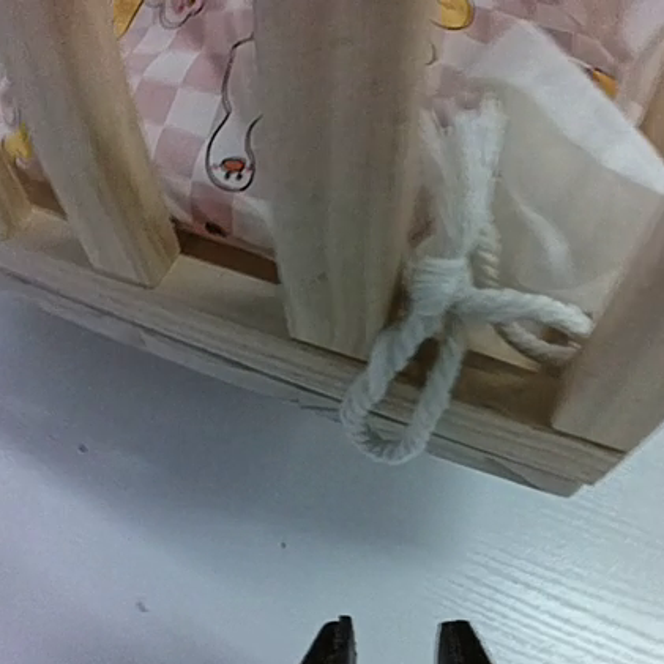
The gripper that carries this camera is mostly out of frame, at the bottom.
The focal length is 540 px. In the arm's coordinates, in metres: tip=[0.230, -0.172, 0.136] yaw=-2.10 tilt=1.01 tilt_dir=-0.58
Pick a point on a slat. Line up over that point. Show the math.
Slat: pixel (339, 175)
Spot straight below the gripper: (375, 661)
Error right in the image ≈ -0.014 m
Error up in the image ≈ 0.070 m
Image right, in the arm's axes = (cos(yaw), sin(yaw)) = (cos(-2.10), sin(-2.10)) = (-0.505, -0.863)
Image up, in the arm's axes = (-sin(yaw), cos(yaw)) = (0.863, -0.505)
Move = error right * image right + error up * image up = -0.014 * (-0.505, -0.863) + 0.070 * (0.863, -0.505) = (0.067, -0.023) m
New position = tip + move = (0.230, -0.172) + (0.067, -0.023) = (0.297, -0.195) m
Length of the move = sqrt(0.067^2 + (-0.023)^2) = 0.071 m
Lined up before moving (within 0.02 m)? 0.071 >= 0.02, so no
